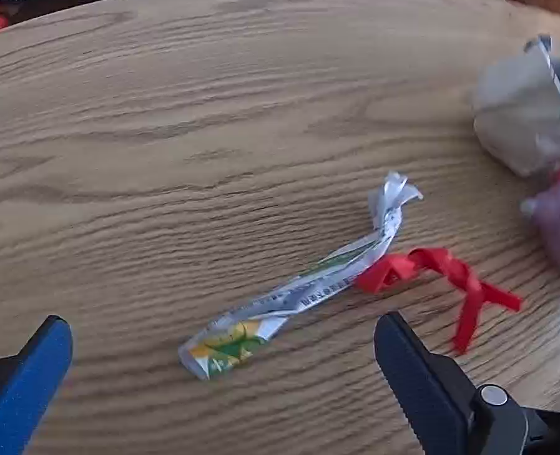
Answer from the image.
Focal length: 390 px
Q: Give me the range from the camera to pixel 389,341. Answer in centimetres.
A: Depth: 10.7 centimetres.
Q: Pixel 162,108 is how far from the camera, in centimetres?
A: I'd estimate 19.3 centimetres.
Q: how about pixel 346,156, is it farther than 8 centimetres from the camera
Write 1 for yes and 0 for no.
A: 1
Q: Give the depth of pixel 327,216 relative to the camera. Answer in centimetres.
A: 16.7 centimetres or so.
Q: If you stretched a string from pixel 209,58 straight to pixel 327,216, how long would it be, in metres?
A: About 0.131 metres.
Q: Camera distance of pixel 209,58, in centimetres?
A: 22.2 centimetres from the camera.
